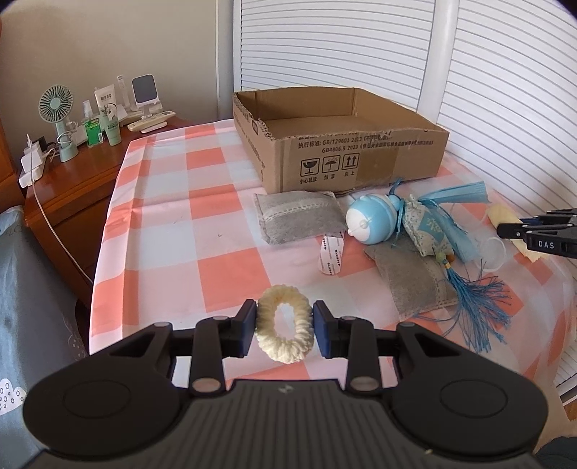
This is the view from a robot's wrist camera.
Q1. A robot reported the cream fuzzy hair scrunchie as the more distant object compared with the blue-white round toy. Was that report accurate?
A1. No.

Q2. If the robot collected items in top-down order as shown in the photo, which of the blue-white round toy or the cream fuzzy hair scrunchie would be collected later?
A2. The cream fuzzy hair scrunchie.

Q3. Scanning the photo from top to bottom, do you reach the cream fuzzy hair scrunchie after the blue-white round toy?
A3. Yes.

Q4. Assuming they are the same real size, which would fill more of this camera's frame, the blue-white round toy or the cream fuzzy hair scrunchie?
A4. The cream fuzzy hair scrunchie.

